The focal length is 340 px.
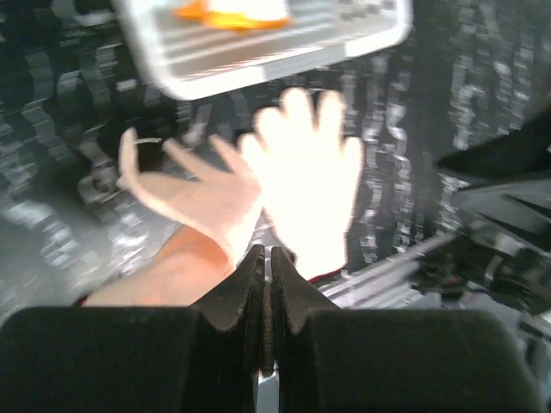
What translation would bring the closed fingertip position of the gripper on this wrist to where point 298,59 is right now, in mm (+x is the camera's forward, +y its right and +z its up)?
(84, 21, 123)

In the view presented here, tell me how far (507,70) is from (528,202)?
0.360 m

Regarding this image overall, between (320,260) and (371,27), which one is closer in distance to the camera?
(371,27)

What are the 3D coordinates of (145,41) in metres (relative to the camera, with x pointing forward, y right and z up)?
(0.185, -0.068, 0.093)

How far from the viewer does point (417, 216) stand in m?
0.479

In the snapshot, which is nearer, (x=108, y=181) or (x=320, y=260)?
(x=108, y=181)

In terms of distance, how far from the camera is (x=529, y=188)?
9.13 inches

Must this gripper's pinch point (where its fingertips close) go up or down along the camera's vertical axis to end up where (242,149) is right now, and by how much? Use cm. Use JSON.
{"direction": "up", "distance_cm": 7.5}

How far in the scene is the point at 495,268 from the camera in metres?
0.486

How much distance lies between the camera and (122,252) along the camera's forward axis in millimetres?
293

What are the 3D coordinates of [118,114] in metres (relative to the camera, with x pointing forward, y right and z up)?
(0.262, -0.118, 0.075)

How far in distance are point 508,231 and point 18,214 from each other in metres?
0.367

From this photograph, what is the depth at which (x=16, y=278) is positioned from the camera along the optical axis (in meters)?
0.259

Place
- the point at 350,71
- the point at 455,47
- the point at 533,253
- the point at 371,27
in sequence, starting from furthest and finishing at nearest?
the point at 533,253
the point at 455,47
the point at 350,71
the point at 371,27

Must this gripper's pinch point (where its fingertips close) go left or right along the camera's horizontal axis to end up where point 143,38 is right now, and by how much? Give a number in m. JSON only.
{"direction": "left", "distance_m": 0.069}

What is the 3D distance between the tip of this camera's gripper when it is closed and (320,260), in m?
0.253

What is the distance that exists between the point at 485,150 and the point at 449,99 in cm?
19.7

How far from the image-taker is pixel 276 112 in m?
0.322

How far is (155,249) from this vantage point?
0.306 meters

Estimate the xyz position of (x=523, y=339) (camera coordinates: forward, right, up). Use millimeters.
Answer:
(783, 597, -305)

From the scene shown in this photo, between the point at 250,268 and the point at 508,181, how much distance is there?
0.222m

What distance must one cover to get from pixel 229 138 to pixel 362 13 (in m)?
0.163

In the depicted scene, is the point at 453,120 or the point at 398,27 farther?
the point at 453,120

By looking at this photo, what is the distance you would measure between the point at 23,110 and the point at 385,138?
358 millimetres

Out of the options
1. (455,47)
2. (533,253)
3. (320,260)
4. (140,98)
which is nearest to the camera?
(140,98)

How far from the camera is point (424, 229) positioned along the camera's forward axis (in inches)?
19.46

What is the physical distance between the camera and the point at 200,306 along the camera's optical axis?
0.262 feet
